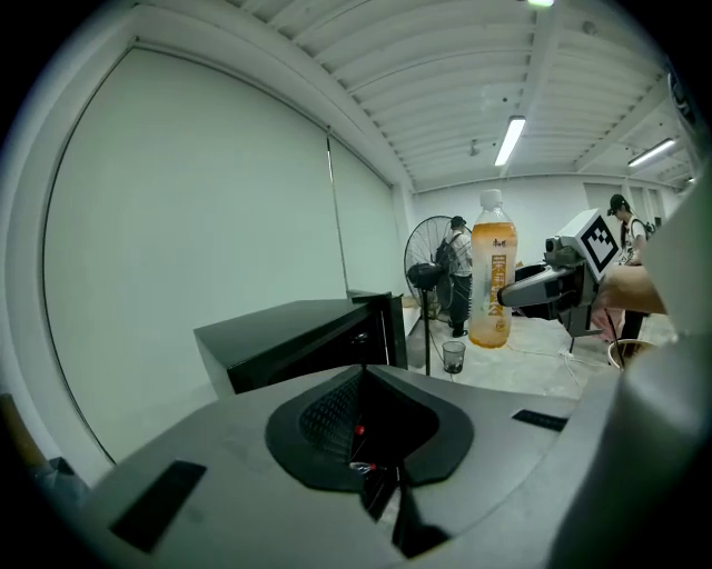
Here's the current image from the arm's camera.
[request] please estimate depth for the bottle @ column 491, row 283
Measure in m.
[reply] 0.18 metres
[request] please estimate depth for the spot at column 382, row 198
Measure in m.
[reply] 2.27 metres
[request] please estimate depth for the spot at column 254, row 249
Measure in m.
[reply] 0.77 metres
